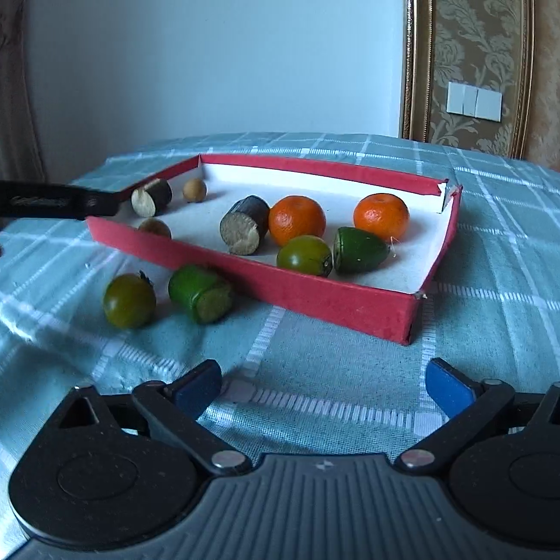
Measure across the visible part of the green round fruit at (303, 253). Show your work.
Physical span ≈ 3.4 cm
Edges: (279, 249), (332, 259)
Span in the image = √((332 − 279)² + (259 − 249)²) = 54 px
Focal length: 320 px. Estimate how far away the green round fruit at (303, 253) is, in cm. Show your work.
Distance = focal length × physical span ÷ span in the image = 320 × 3.4 ÷ 54 = 20.1 cm
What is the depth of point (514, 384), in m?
0.148
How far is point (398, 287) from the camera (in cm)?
21.3
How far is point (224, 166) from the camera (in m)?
0.379
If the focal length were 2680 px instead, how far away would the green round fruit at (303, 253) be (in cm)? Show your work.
Distance = focal length × physical span ÷ span in the image = 2680 × 3.4 ÷ 54 = 168.7 cm
